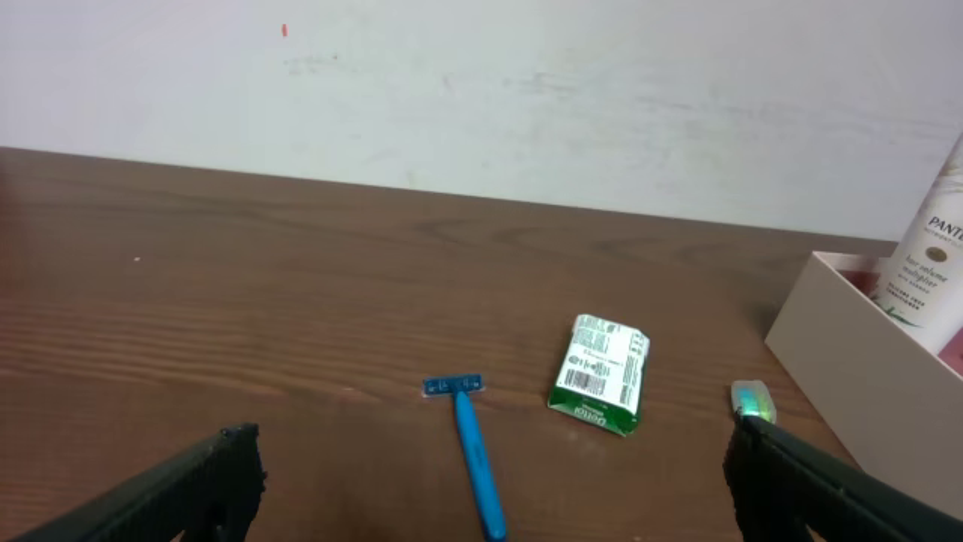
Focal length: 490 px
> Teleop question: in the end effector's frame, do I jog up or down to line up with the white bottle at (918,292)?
down
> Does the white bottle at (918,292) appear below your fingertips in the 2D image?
no
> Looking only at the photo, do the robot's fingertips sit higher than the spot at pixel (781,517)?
yes
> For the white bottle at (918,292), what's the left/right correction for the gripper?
right 0.272 m
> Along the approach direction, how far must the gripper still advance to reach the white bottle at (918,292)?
around 0.197 m
